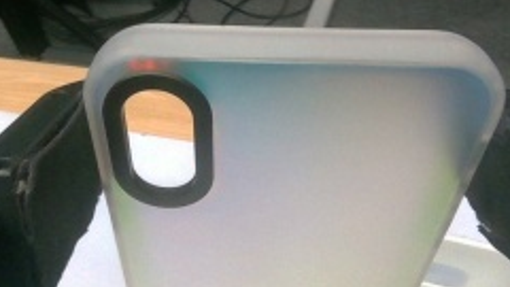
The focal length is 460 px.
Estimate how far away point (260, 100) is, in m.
0.072
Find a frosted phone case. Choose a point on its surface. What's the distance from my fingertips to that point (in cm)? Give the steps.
Where the fingertips would meet: at (269, 117), depth ≈ 11.2 cm
Frosted phone case: at (279, 249), depth ≈ 8.9 cm
Forward = object depth - fingertip depth = 8.9 - 11.2 = -2.3 cm
Right of the fingertips ≈ 0.0 cm
Down from the fingertips ≈ 2.4 cm
Distance = √(forward² + right² + down²) = √((-2.3)² + 0.0² + 2.4²) = 3.3 cm
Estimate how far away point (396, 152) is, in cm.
7.6
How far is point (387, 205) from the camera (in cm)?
8.3
